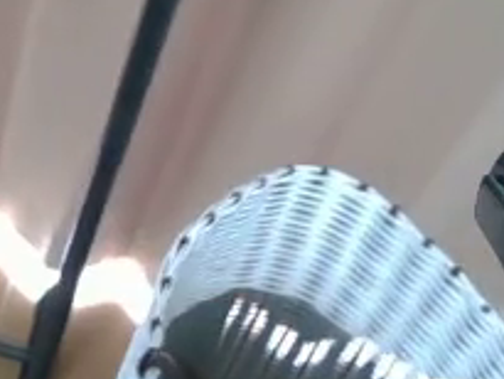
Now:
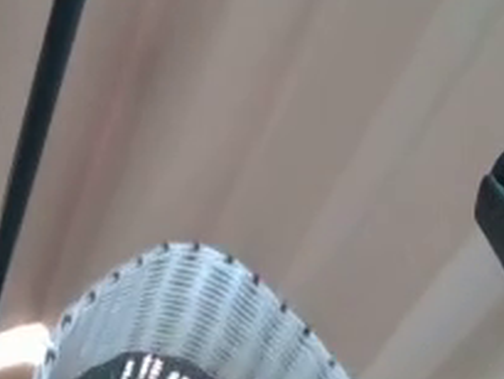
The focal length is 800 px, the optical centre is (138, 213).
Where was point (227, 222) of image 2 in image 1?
[346, 153]
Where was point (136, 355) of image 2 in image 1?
[246, 292]
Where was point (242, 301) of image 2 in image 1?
[374, 235]
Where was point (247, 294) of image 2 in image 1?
[381, 226]
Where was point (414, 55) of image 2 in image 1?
out of view
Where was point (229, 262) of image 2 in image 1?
[363, 188]
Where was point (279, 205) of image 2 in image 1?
[407, 135]
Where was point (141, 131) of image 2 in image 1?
[258, 43]
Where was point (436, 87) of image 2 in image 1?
out of view
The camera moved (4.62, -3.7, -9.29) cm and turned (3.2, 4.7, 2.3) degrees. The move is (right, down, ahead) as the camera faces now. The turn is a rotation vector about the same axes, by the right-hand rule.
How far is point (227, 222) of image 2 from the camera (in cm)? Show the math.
In image 1: (346, 153)
Lens distortion: small
Without the rotation = (346, 153) rotated by (-3.2, -4.7, -2.3) degrees = (275, 192)
Shift in x = 275 − 227 = 48 px
Pixels from centre = 275 − 138 = 137 px
Depth = (focal length × move right − pixels from centre × move ahead) ÷ shift = (800 × 4.62 − 137 × (-9.29)) ÷ 48 = (3696 − (-1272.73)) ÷ 48 = 4968.73 ÷ 48 = 103.5 cm
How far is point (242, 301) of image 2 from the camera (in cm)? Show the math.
In image 1: (374, 235)
Lens distortion: small
Without the rotation = (374, 235) rotated by (-3.2, -4.7, -2.3) degrees = (306, 271)
Shift in x = 306 − 242 = 64 px
Pixels from centre = 306 − 138 = 168 px
Depth = (focal length × move right − pixels from centre × move ahead) ÷ shift = (800 × 4.62 − 168 × (-9.29)) ÷ 64 = (3696 − (-1560.72)) ÷ 64 = 5256.72 ÷ 64 = 82.1 cm
